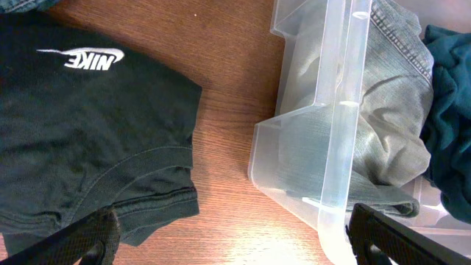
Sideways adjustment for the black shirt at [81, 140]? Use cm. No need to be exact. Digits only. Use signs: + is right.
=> -11
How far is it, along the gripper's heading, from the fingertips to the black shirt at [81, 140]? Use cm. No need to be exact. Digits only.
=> 8
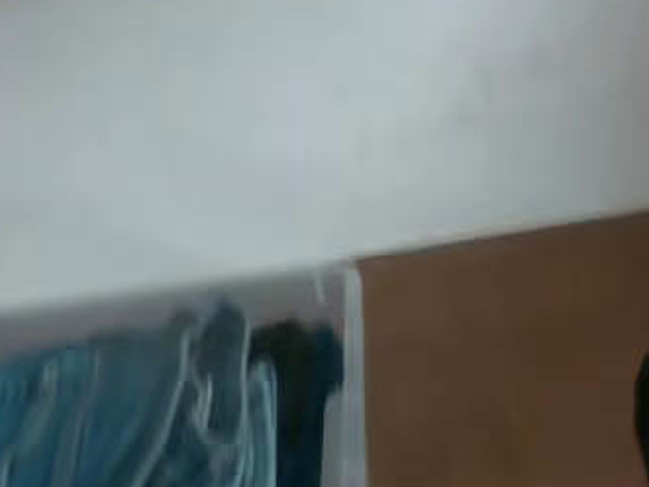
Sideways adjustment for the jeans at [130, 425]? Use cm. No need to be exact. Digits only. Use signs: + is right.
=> -9
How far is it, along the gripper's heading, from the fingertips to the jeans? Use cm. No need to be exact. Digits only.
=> 19
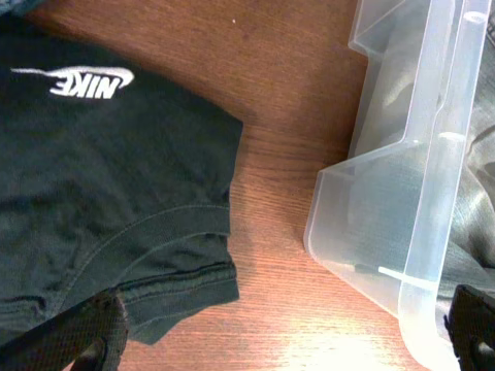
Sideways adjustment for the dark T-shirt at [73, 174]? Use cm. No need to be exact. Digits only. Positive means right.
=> -11
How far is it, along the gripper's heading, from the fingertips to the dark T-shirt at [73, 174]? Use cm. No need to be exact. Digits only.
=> 8
